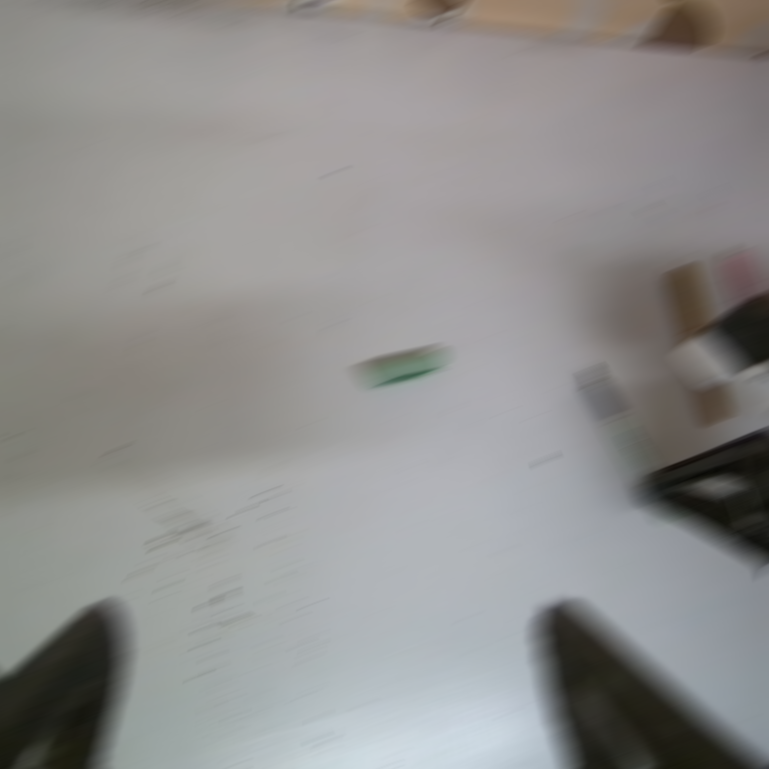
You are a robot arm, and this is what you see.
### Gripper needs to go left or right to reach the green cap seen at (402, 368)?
Right.

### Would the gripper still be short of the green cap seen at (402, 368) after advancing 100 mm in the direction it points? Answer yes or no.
Yes.

